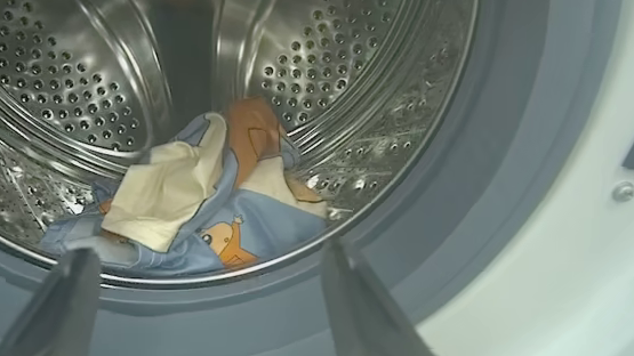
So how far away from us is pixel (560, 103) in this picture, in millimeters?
216 mm

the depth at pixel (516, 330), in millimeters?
280 mm

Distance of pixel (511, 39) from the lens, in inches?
8.7 in

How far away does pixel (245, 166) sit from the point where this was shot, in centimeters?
35.0 cm

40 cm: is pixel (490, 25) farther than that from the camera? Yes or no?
No

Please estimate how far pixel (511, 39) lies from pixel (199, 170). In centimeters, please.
18.9 cm

